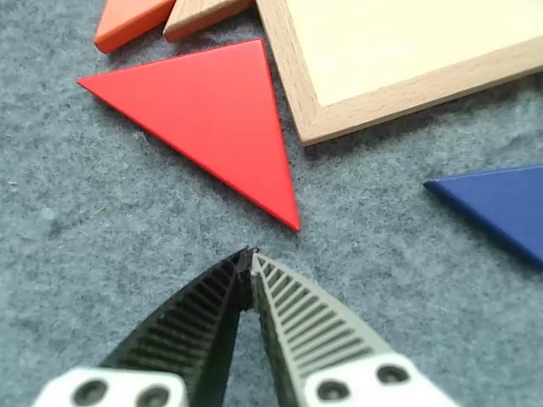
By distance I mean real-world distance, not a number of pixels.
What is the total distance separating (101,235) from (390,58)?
0.120 metres

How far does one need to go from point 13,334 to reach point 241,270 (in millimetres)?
92

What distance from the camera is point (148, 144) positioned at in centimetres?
14.1

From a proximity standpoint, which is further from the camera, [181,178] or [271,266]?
[181,178]

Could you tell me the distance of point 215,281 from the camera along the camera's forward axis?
113 mm

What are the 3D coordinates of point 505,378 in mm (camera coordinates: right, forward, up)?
(76, 125, -57)

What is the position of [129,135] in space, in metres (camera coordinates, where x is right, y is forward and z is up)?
(-0.052, 0.142, 0.026)

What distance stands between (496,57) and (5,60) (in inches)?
6.99

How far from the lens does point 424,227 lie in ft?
0.427

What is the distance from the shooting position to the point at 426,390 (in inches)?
2.78

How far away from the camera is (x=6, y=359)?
0.459 feet

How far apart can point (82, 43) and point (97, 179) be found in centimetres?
5.3

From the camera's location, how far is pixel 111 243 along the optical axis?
140 millimetres

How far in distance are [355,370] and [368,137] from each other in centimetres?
8.3

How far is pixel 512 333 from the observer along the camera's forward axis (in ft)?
0.411

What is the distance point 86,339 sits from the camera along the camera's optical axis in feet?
0.453

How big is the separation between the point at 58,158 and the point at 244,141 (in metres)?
0.072

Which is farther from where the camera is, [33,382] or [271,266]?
[33,382]

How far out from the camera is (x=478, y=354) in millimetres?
126

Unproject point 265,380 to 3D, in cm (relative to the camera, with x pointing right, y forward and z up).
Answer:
(-0.2, 13.2, -6.0)
